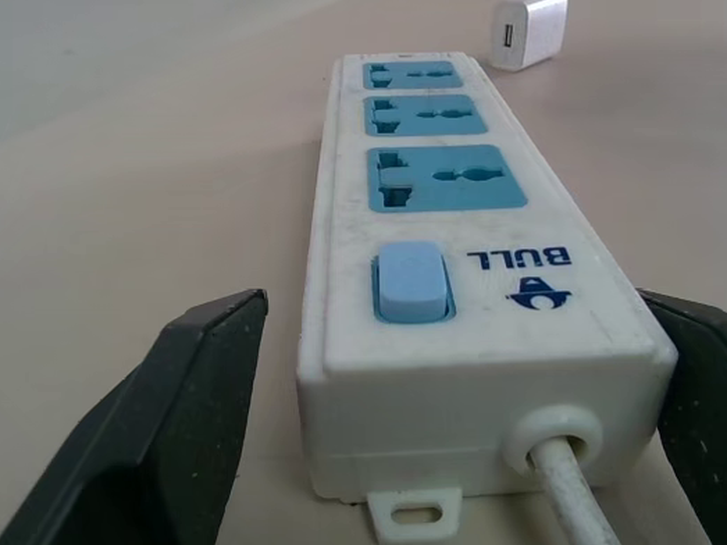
Prompt: Which object, point [399, 181] or the white charger @ [528, 29], has more distance to the camera?
Response: The white charger @ [528, 29] is further away.

Prompt: I need to know if point [121, 100] is closer than 13 cm to the camera.
Response: no

Prompt: Along the viewing direction, how far away is the power strip @ [469, 338]? Roughly is fine.
Response: Approximately 8 cm.

Prompt: Under 4 cm from the camera, point [414, 266]?
Response: no

Prompt: How far is point [527, 4] from where the picture was taken? Roughly is fine.
Response: It's roughly 27 cm from the lens.

Prompt: What distance separates point [317, 267] from the camera? Roughly is fine.
Response: It's about 10 cm away.

Prompt: Is point [588, 517] further back in the scene than point [324, 267]?
Response: no

